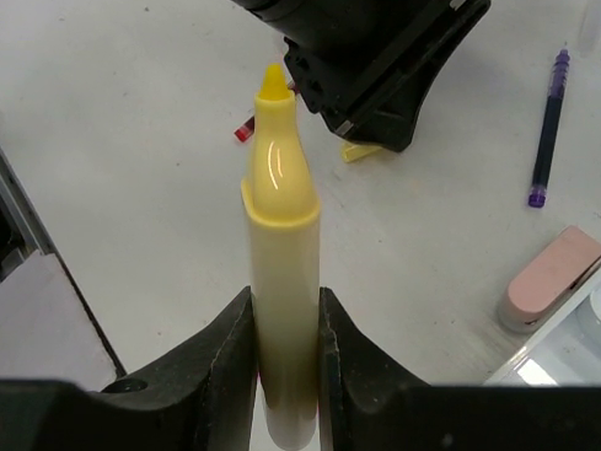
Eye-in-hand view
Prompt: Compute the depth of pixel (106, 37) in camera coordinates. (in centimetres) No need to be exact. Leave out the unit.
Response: 51

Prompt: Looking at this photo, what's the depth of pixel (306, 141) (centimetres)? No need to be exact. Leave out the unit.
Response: 37

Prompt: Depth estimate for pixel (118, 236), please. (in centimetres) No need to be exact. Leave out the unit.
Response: 40

